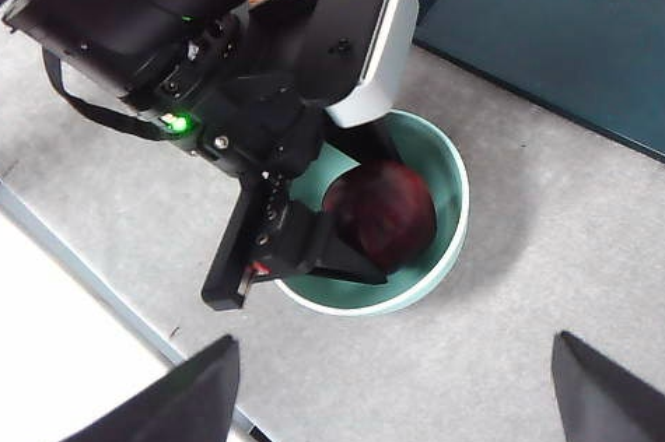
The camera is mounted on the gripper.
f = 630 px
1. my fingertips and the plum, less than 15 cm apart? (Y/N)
N
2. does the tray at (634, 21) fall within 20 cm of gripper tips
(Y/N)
N
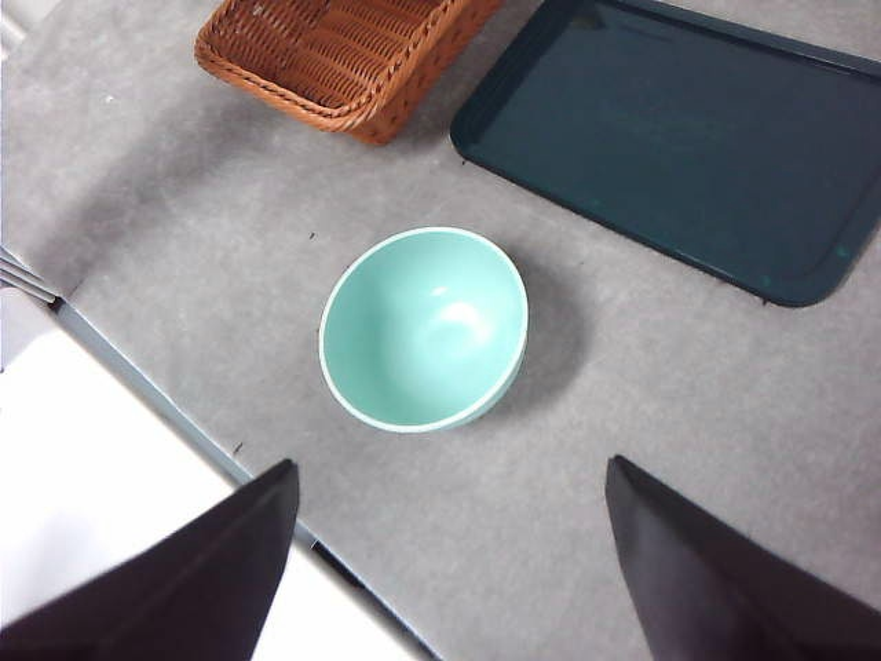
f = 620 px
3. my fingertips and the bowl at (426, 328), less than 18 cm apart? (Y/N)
N
